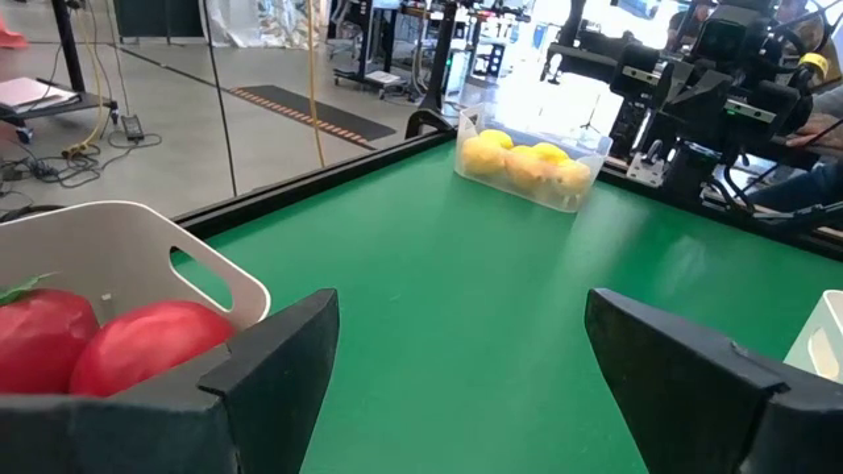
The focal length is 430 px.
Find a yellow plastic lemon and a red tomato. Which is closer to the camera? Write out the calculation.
Yellow plastic lemon: pixel (481, 153), depth ≈ 56.5 cm
Red tomato: pixel (167, 331), depth ≈ 18.4 cm
Compare the depths: 18.4 < 56.5
Answer: red tomato
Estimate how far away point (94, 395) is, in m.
0.17
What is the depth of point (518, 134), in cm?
66.0
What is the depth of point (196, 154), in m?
2.52
